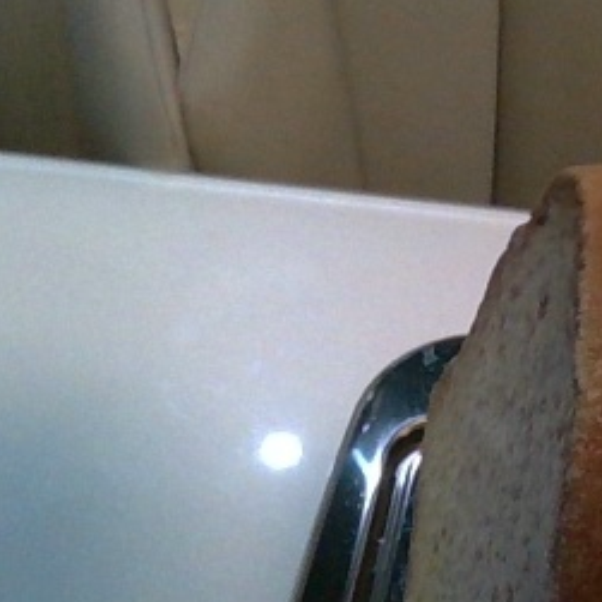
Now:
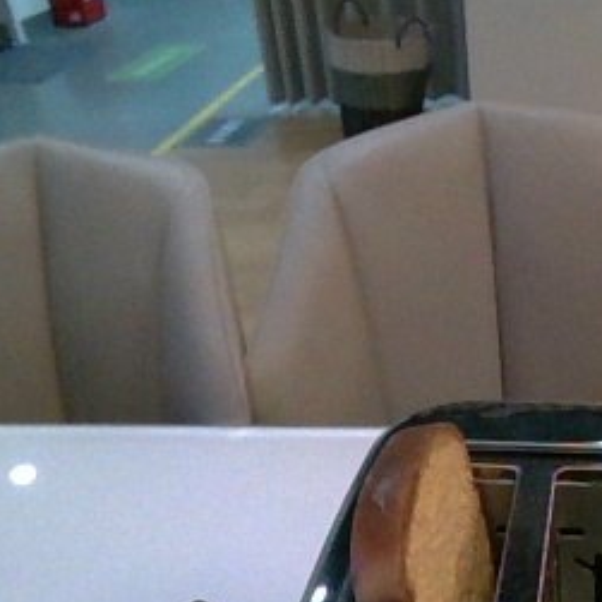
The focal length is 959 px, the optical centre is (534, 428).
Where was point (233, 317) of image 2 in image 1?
[162, 13]
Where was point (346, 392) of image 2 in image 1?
[308, 118]
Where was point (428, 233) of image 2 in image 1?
out of view
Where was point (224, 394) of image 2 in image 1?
[153, 122]
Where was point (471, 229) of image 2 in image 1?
out of view
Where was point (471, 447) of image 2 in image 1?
hidden
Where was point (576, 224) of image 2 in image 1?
out of view
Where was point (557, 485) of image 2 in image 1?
out of view
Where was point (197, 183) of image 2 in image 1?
out of view
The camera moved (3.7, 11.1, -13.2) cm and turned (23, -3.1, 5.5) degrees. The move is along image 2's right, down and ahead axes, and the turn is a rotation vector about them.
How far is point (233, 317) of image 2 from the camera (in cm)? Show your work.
In image 1: (162, 13)
Lens distortion: small
Corrected for the turn = (162, 13) rotated by (-23, 3.1, -5.5) degrees = (230, 455)
Shift in y = 455 − 317 = 138 px
Pixels from centre = 455 − 428 = 27 px
Depth = (focal length × move down − pixels from centre × move ahead) ÷ shift = (959 × 11.1 − 27 × (-13.2)) ÷ 138 = (10644.9 − (-356.4)) ÷ 138 = 11001.3 ÷ 138 = 79.7 cm
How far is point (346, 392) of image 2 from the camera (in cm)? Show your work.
In image 1: (308, 118)
Lens distortion: small
Corrected for the turn = (308, 118) rotated by (-23, 3.1, -5.5) degrees = (362, 533)
Shift in y = 533 − 392 = 141 px
Pixels from centre = 533 − 428 = 105 px
Depth = (focal length × move down − pixels from centre × move ahead) ÷ shift = (959 × 11.1 − 105 × (-13.2)) ÷ 141 = (10644.9 − (-1386)) ÷ 141 = 12030.9 ÷ 141 = 85.3 cm
